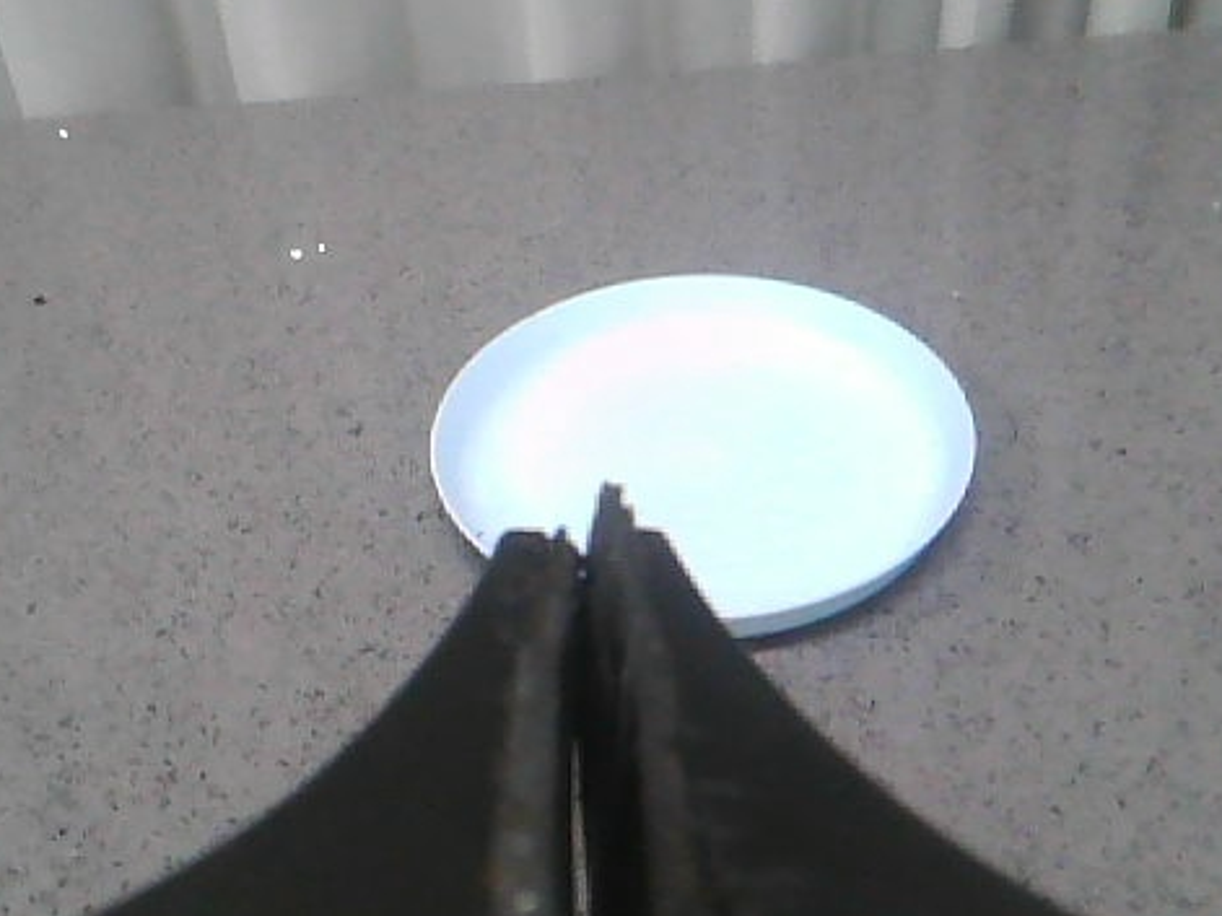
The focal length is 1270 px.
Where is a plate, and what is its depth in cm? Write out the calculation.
Position in the image: (779, 426)
Endpoints: (467, 362), (948, 516)
Size in the image = √((948 − 467)² + (516 − 362)²) = 505 px
Real size ≈ 18.2 cm
Depth = focal length × real size ÷ size in the image = 1270 × 18.2 ÷ 505 = 45.8 cm
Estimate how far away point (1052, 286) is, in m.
0.524
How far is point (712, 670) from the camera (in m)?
0.092
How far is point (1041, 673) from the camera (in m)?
0.364
